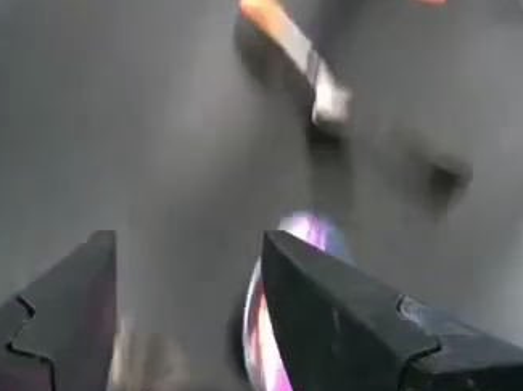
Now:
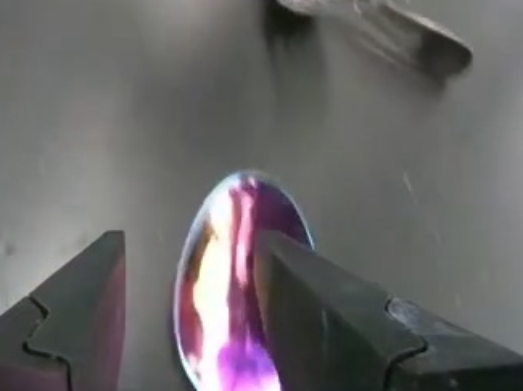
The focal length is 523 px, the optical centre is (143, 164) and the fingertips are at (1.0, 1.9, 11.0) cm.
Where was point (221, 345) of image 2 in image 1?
[276, 373]
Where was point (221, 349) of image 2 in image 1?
[276, 374]
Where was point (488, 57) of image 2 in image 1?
[485, 193]
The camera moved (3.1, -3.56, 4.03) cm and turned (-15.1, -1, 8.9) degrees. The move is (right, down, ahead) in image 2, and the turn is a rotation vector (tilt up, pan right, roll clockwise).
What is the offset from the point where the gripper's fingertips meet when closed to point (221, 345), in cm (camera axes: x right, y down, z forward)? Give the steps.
Same point in image 1: (276, 373)
Lens distortion: small
With the camera's turn undone = (276, 373) rotated by (15.1, 1, -8.9) degrees = (296, 204)
Parallax in y = 204 - 345 = -141 px
Pixels from centre = 204 - 164 = 40 px
Depth = (focal length * move down - pixels from centre * move ahead) / parallax = (523 * (-3.56) - 40 * 4.03) / (-141) = (-1861.88 - 161.2) / (-141) = -2023.08 / (-141) = 14.3 cm
Right of the camera = (x - centre x) * depth / focal length = (221 - 143) * 14.3 / 523 = 2.1 cm
Down from the camera = (y - centre y) * depth / focal length = (345 - 164) * 14.3 / 523 = 4.9 cm
Offset = (right, down, depth) - fingertips = (2.1, 4.9, 14.3) - (1.0, 1.9, 11.0) = (1.1, 3.0, 3.3) cm
Is that point where the fingertips would close? no
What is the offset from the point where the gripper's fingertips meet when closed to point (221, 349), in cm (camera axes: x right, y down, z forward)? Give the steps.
Same point in image 1: (276, 374)
Lens distortion: small
With the camera's turn undone = (276, 374) rotated by (15.1, 1, -8.9) degrees = (296, 205)
Parallax in y = 205 - 349 = -144 px
Pixels from centre = 205 - 164 = 41 px
Depth = (focal length * move down - pixels from centre * move ahead) / parallax = (523 * (-3.56) - 41 * 4.03) / (-144) = (-1861.88 - 165.23) / (-144) = -2027.11 / (-144) = 14.1 cm
Right of the camera = (x - centre x) * depth / focal length = (221 - 143) * 14.1 / 523 = 2.1 cm
Down from the camera = (y - centre y) * depth / focal length = (349 - 164) * 14.1 / 523 = 5.0 cm
Offset = (right, down, depth) - fingertips = (2.1, 5.0, 14.1) - (1.0, 1.9, 11.0) = (1.1, 3.1, 3.1) cm
Is that point where the fingertips would close? no
